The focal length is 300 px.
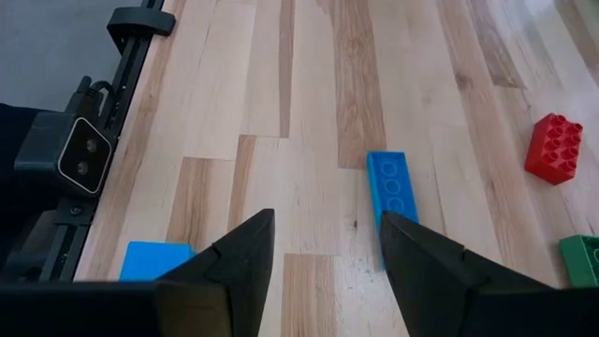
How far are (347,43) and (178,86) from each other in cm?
18.5

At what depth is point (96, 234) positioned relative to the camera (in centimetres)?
21.9

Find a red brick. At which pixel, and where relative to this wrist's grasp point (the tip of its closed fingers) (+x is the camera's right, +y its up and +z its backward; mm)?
(552, 147), offset (223, 39, -168)

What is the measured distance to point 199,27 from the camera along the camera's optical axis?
0.319m

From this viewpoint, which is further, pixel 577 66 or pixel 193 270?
pixel 577 66

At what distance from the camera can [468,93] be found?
1.057 feet

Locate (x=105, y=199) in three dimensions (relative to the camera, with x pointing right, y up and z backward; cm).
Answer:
(-14.9, -2.3, -23.0)

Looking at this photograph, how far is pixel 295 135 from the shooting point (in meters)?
0.274

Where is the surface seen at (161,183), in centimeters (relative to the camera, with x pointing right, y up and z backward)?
(-11.0, -1.1, -24.1)

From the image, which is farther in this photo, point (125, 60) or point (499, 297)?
point (125, 60)

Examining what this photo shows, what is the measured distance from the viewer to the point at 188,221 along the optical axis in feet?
0.756

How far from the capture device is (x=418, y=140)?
11.30 inches

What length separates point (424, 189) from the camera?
265 mm

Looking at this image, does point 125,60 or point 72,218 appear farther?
point 125,60

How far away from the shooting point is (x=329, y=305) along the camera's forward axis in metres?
0.216

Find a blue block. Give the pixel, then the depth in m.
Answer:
(154, 260), 0.186 m

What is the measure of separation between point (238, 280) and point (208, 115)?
0.232 meters

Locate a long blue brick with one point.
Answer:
[393,191]

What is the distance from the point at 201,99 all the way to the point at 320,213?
151mm

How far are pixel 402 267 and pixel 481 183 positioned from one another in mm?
232
